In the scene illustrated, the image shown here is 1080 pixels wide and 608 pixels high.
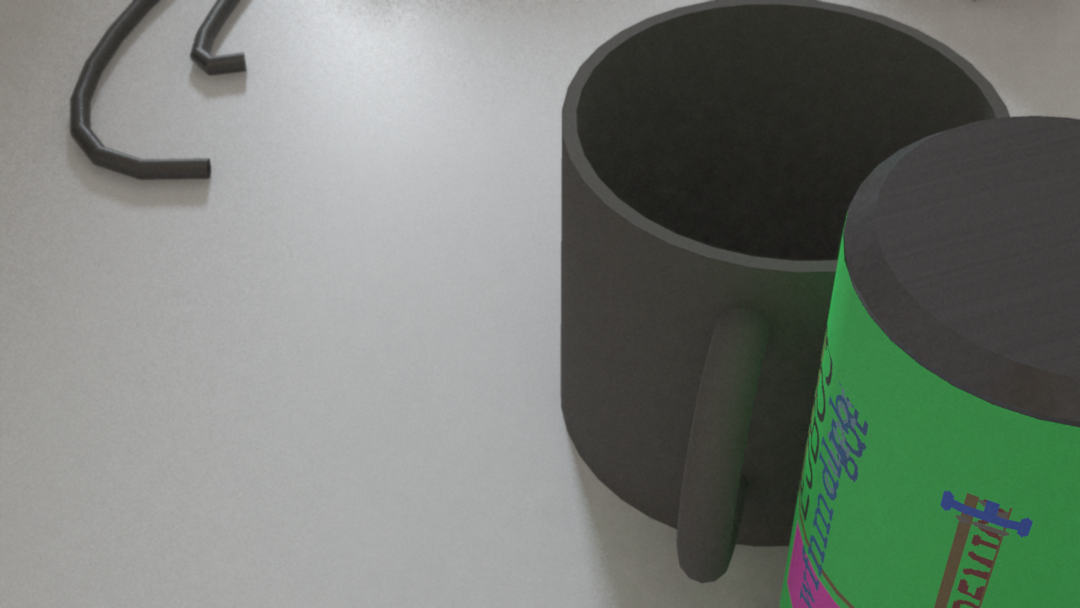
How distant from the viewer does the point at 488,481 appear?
1.148 feet

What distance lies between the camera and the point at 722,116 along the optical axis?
0.364 meters

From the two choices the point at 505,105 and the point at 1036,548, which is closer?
the point at 1036,548

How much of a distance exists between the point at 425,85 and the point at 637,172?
116mm

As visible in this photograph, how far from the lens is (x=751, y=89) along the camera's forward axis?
0.360 metres

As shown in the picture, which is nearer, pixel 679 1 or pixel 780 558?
pixel 780 558

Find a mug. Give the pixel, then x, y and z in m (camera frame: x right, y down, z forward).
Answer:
(738, 175), at (0.048, -0.031, 0.377)

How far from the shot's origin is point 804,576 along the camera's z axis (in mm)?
269

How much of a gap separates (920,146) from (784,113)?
12.6 cm

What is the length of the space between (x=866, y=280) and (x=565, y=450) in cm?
14.5

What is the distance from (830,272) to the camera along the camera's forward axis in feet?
0.921

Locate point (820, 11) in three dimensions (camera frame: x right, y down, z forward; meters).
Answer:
(0.062, -0.064, 0.343)

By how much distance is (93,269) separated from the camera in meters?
0.402

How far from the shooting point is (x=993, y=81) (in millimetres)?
459

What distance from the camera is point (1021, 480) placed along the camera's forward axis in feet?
0.702

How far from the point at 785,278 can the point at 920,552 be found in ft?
0.214

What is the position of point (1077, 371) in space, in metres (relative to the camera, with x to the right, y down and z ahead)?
(0.071, 0.009, 0.205)
